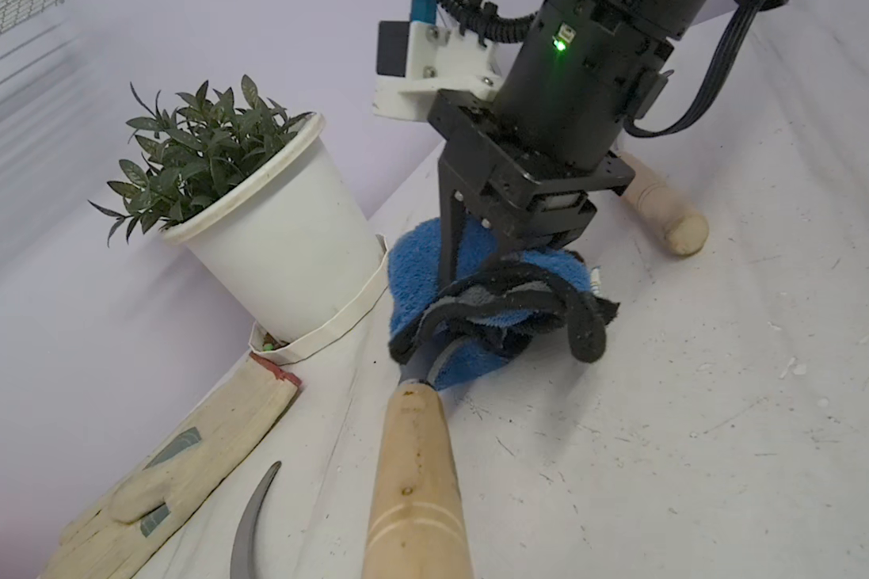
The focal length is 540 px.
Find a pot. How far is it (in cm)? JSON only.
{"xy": [282, 239], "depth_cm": 42.3}
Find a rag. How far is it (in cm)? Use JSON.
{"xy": [514, 295], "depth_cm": 24.5}
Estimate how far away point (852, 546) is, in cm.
16.5
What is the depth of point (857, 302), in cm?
22.2
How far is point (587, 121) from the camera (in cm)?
22.2
